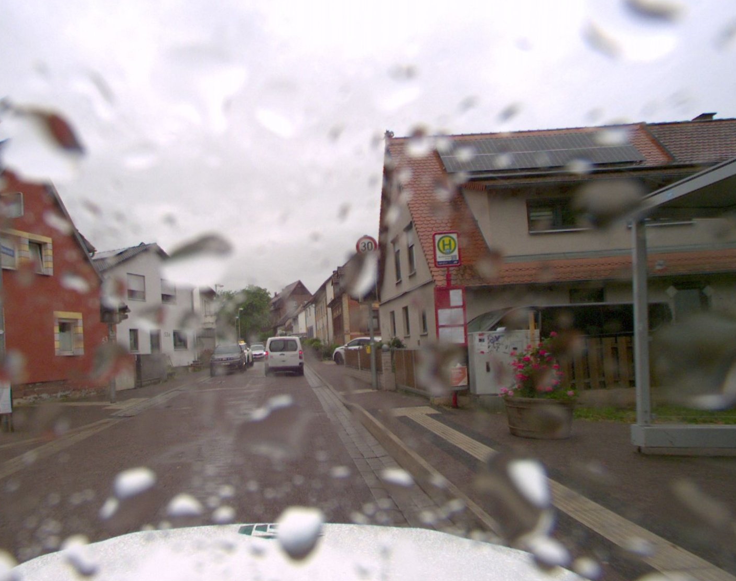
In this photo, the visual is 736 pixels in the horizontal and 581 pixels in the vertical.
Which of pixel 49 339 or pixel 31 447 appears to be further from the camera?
pixel 49 339

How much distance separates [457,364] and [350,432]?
2458 millimetres

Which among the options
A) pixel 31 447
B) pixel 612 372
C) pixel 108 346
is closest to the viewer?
pixel 31 447

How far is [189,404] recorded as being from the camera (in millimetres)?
12279

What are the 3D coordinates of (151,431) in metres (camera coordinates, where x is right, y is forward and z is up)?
(-3.86, 8.38, -2.48)

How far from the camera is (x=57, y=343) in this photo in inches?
564

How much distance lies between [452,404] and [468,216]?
7699mm

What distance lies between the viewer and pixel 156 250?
28994mm

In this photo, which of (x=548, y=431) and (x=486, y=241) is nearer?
(x=548, y=431)

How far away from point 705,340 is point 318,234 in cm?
878

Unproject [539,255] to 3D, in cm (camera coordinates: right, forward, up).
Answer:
(440, 1480, 86)

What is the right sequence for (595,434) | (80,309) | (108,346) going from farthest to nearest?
1. (108,346)
2. (80,309)
3. (595,434)

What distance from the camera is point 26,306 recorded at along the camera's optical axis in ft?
44.1

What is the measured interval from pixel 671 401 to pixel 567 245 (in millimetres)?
5811

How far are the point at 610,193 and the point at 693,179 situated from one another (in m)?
11.1

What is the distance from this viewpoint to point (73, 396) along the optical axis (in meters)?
14.8

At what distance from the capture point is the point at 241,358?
2630 centimetres

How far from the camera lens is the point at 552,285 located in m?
14.5

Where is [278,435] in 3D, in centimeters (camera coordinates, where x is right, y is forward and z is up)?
(-143, 780, -227)

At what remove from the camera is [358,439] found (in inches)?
298

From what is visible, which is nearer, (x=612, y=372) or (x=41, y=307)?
(x=612, y=372)

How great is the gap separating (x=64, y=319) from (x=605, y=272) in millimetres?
15686

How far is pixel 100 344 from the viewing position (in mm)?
16212
